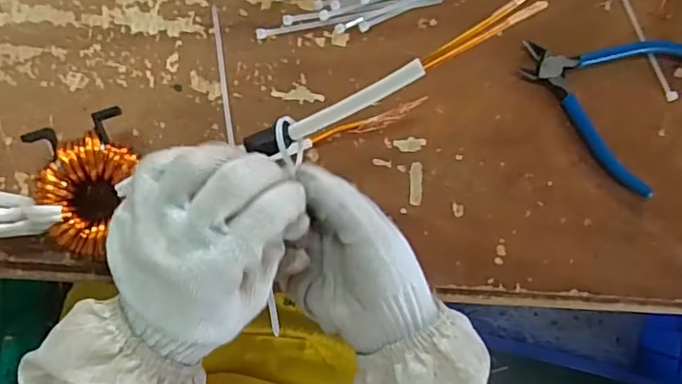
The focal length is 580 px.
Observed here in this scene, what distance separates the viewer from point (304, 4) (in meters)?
0.445

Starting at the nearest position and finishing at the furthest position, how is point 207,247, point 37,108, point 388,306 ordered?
point 207,247
point 388,306
point 37,108

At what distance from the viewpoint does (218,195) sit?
0.920 feet

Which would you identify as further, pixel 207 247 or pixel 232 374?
pixel 232 374

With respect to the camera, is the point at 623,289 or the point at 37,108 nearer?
the point at 37,108

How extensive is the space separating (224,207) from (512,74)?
290 millimetres

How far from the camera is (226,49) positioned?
16.96 inches

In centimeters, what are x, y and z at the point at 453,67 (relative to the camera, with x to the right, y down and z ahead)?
(8.7, -9.7, 46.3)

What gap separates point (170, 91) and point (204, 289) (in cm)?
19.3

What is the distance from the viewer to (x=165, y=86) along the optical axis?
0.420 meters

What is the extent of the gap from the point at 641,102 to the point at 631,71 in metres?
0.026

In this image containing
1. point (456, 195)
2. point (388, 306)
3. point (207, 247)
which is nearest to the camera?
point (207, 247)

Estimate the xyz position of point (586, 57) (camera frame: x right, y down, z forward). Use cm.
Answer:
(19.4, -10.6, 47.7)

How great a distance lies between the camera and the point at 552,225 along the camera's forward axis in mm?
468

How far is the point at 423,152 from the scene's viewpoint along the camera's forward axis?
456 millimetres

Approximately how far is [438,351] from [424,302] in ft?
0.097

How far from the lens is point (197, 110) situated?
42.3 cm

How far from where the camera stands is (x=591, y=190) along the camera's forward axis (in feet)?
1.561

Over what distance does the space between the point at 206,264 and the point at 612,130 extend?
359 mm

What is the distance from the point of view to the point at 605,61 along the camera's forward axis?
1.567ft

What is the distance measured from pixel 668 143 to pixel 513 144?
0.430 feet

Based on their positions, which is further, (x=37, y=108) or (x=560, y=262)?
(x=560, y=262)

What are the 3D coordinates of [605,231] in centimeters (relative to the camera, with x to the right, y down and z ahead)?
(20.8, 3.2, 47.2)
